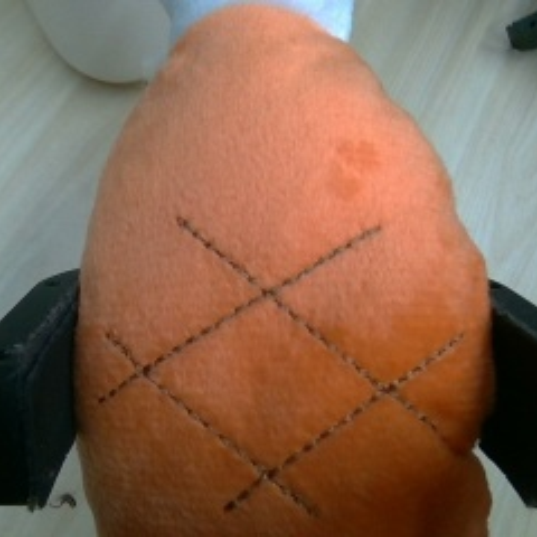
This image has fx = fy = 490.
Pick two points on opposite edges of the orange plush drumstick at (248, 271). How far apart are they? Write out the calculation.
Physical size ≈ 6.4 cm
Edge pixels: (81, 271), (484, 271)
Size in pixels = 484 - 81 = 403 px
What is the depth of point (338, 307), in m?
0.068
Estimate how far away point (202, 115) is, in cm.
7.6
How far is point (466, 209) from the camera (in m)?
0.245
